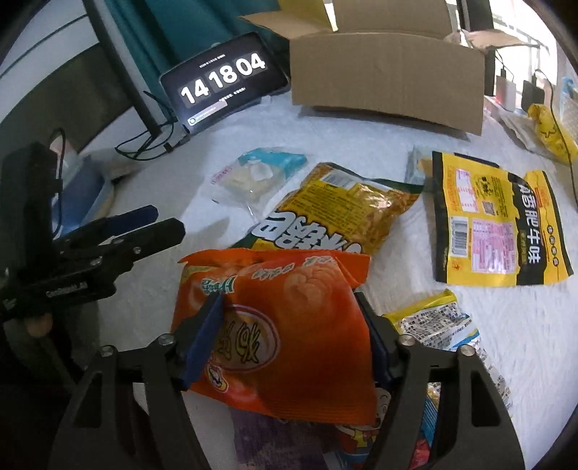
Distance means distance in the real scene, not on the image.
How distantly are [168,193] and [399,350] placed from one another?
1.078ft

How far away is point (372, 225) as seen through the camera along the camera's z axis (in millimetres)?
151

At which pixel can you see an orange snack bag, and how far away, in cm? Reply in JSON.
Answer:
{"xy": [289, 325], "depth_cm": 8.7}

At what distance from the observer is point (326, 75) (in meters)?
0.234

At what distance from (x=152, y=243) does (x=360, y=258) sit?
0.410ft

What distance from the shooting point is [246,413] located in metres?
0.104

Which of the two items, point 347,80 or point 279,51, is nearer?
point 347,80

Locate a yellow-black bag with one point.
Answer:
[499,221]

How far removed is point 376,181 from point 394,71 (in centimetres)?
15.6

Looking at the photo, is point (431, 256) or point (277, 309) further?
point (431, 256)

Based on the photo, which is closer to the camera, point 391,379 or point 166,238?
point 391,379

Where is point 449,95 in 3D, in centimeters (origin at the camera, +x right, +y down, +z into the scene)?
(19.1, -16.5, 16.6)

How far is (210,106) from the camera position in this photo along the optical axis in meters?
0.391

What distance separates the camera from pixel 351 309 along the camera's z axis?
0.274 feet

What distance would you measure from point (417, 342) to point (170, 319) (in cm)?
18.5

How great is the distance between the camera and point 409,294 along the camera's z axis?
130mm

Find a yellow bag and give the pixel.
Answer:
(549,134)

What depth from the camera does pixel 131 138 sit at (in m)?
0.453

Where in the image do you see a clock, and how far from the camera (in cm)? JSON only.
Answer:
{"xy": [224, 80], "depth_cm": 37.6}

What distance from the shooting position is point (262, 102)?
408 millimetres

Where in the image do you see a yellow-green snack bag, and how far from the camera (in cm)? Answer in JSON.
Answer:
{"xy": [336, 213], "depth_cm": 16.4}

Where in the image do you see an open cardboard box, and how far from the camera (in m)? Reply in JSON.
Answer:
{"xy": [387, 80], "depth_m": 0.199}

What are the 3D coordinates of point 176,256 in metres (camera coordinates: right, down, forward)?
(-0.113, 0.020, 0.211)
